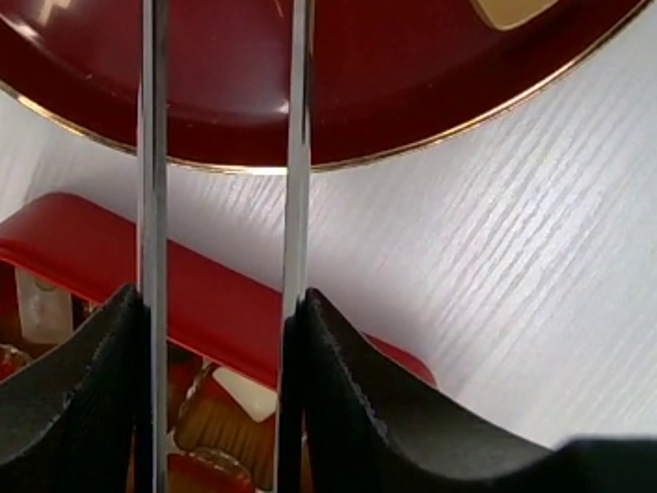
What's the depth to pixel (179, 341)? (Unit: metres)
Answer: 0.231 m
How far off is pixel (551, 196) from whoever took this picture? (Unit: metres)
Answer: 0.263 m
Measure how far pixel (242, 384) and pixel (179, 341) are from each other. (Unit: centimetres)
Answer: 5.4 cm
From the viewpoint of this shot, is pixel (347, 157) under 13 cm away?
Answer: no
